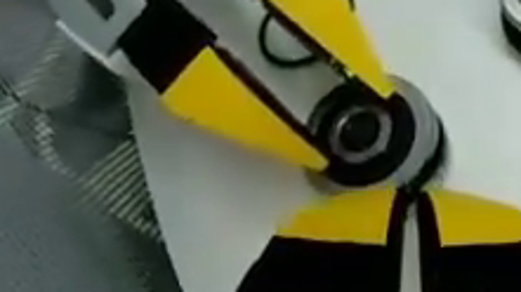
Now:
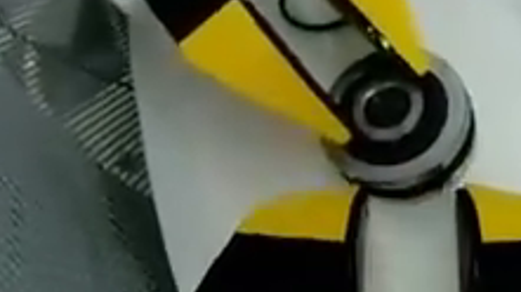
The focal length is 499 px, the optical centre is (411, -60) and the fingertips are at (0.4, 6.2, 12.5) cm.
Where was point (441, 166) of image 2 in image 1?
[412, 179]
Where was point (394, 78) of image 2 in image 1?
[363, 104]
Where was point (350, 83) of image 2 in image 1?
[324, 113]
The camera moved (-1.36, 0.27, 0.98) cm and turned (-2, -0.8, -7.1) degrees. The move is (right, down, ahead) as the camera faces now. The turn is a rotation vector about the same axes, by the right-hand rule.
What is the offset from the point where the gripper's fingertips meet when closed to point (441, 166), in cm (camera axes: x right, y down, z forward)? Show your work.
Match in image 1: (412, 179)
Lens distortion: too large to triangulate
Depth by eye ≈ 11.6 cm
Right of the camera ≈ 0.8 cm
Down from the camera ≈ 5.7 cm
Offset = (right, down, depth) - fingertips = (0.8, 5.7, 11.6) - (0.4, 6.2, 12.5) = (0.4, -0.5, -0.9) cm
If I closed now, would that point be between the fingertips? yes
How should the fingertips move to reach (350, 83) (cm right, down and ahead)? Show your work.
Match in image 1: (324, 113)
Lens distortion: too large to triangulate
Depth by eye ≈ 13.4 cm
Right of the camera ≈ -1.7 cm
Down from the camera ≈ 4.0 cm
Offset = (right, down, depth) - fingertips = (-1.7, 4.0, 13.4) - (0.4, 6.2, 12.5) = (-2.1, -2.2, 0.9) cm
If I closed now, would that point be between the fingertips? no
